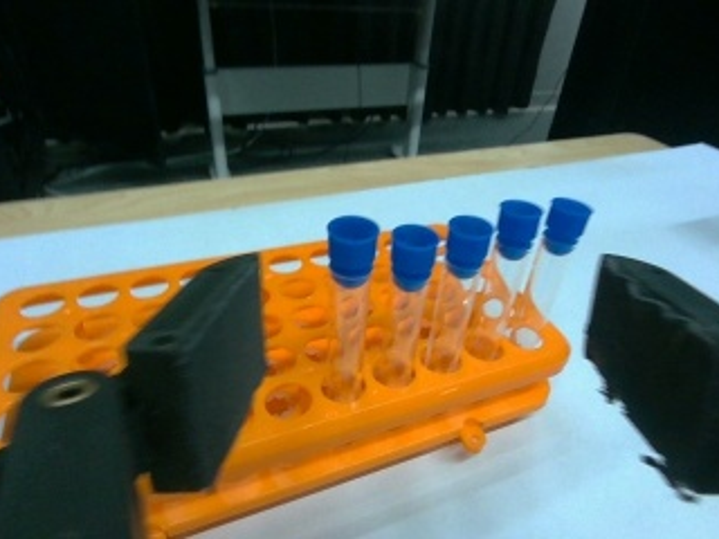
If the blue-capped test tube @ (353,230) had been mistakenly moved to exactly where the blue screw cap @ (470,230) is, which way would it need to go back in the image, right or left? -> left
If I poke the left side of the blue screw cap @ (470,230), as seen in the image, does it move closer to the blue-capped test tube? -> no
